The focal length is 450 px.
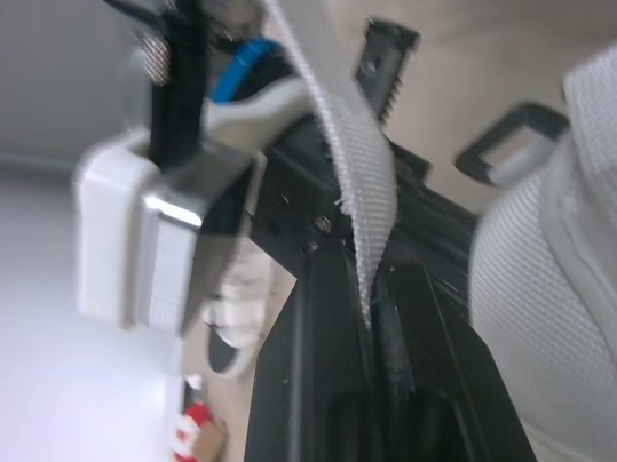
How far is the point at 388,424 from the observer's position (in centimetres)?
6.0

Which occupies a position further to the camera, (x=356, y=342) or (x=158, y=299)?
(x=158, y=299)

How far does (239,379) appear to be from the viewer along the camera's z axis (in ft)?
1.43

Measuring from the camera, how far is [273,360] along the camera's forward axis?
0.06 meters

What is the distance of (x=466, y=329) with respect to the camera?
0.07m

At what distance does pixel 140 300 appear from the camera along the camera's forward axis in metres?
0.10

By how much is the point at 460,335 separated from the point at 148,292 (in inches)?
2.75

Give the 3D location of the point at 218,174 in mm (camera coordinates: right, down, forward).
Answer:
(-21, -13, 105)

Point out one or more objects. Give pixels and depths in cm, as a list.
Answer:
- white strap (342, 178): 7.4 cm

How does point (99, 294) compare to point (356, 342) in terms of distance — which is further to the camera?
point (99, 294)

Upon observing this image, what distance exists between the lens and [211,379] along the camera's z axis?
0.52 m

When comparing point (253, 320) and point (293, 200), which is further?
point (253, 320)

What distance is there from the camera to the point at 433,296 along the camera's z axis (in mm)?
67

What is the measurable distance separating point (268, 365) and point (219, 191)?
49 millimetres

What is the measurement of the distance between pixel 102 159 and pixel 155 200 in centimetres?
1.4

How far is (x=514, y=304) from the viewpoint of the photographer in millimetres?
92

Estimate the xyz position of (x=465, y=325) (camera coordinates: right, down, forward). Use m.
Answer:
(0.023, 0.014, 0.065)

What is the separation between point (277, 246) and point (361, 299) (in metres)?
0.08
